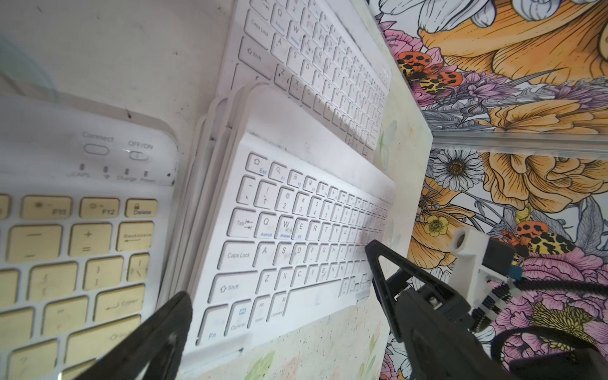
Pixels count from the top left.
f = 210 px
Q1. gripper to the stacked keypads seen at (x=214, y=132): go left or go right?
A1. left

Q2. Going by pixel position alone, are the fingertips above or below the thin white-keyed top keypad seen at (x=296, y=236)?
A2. below

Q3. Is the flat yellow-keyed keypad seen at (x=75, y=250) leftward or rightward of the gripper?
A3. left

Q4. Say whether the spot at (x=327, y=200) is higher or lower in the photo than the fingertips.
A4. higher

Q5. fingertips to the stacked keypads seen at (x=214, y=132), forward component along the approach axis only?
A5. roughly 58 millimetres

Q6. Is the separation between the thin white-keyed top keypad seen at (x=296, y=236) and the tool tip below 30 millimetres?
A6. no

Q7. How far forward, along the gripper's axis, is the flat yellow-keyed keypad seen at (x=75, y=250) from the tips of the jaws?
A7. roughly 13 millimetres

